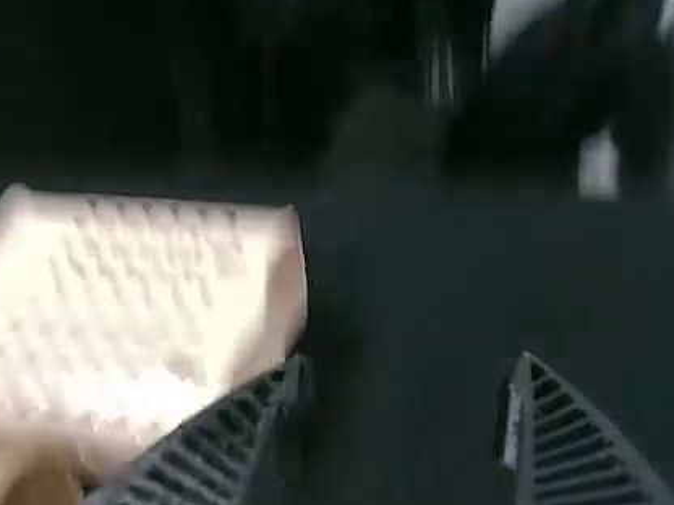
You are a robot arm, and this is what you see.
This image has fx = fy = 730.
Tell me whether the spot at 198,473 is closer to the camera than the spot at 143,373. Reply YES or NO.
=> YES.
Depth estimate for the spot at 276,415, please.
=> 11 centimeters.
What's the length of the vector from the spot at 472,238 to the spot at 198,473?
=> 34 centimeters.
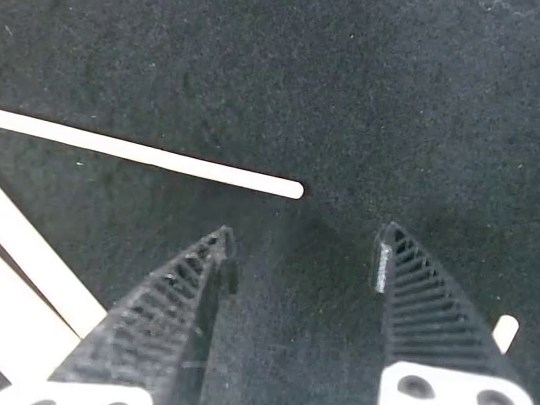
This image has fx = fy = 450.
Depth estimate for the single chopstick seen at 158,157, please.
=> 16 centimeters.
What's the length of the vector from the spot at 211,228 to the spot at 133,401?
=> 8 centimeters.
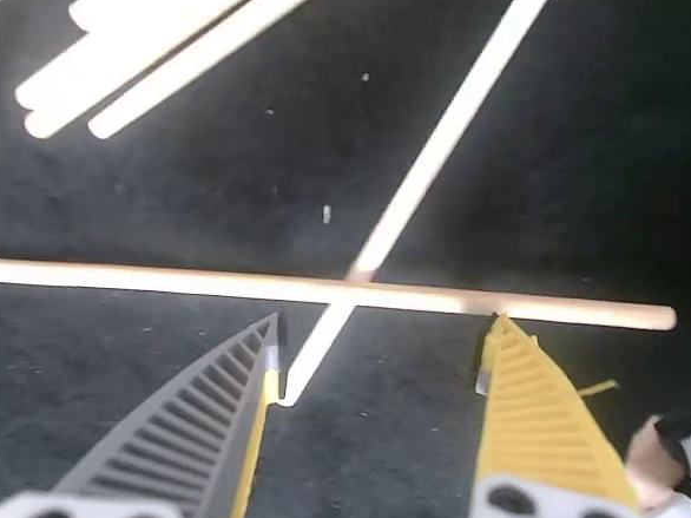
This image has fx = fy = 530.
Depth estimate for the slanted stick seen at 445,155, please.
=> 13 centimeters.
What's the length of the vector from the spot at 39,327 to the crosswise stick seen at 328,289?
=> 9 centimeters.
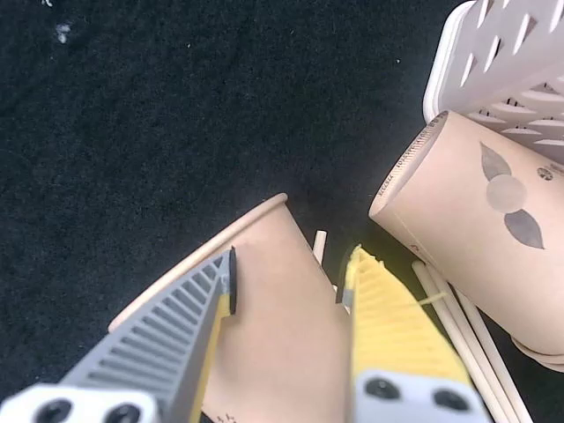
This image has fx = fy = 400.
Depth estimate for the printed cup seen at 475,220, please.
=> 13 centimeters.
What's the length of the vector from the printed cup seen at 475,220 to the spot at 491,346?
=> 8 centimeters.
